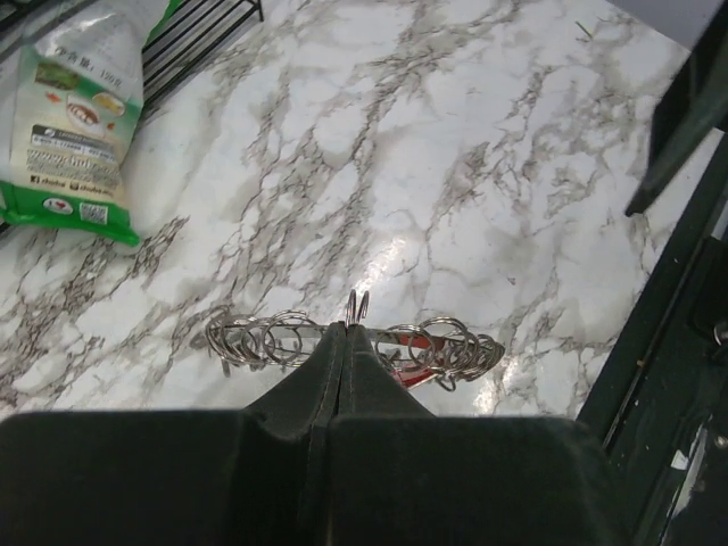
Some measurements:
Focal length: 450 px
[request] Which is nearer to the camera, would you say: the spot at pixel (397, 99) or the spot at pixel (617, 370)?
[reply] the spot at pixel (617, 370)
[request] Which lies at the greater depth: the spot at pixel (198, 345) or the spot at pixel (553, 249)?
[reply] the spot at pixel (553, 249)
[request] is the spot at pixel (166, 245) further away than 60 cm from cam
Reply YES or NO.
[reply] NO
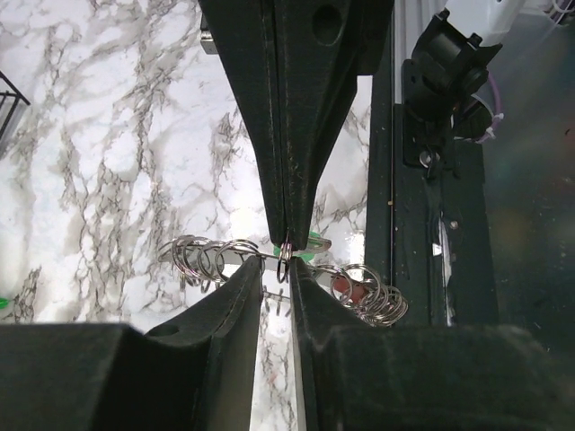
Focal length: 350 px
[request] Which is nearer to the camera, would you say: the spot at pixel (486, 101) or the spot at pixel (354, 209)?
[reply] the spot at pixel (354, 209)
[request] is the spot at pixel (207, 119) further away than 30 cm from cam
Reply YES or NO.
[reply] YES
